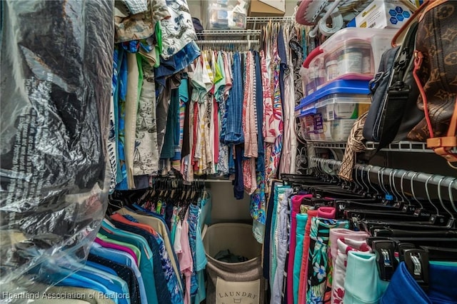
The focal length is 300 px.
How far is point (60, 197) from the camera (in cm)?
53.3
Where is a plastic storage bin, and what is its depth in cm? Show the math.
Pixel: (345, 57)
Edge pixels: (302, 78), (395, 31)
Apparent size = √((395 - 302)² + (78 - 31)²) = 104 px
True size ≈ 37.8 cm
Distance = focal length · true size / apparent size = 300 · 37.8 / 104 = 109.0 cm
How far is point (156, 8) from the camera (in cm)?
82.1
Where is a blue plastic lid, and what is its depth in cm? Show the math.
Pixel: (336, 89)
Edge pixels: (295, 107), (369, 81)
Apparent size = √((369 - 295)² + (107 - 81)²) = 78 px
True size ≈ 28.0 cm
Distance = focal length · true size / apparent size = 300 · 28.0 / 78 = 107.7 cm
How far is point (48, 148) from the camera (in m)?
0.51
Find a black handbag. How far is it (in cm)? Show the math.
Pixel: (394, 95)
Edge pixels: (383, 147), (411, 24)
Apparent size = √((411 - 383)² + (147 - 24)²) = 126 px
True size ≈ 32.2 cm
Distance = focal length · true size / apparent size = 300 · 32.2 / 126 = 76.7 cm
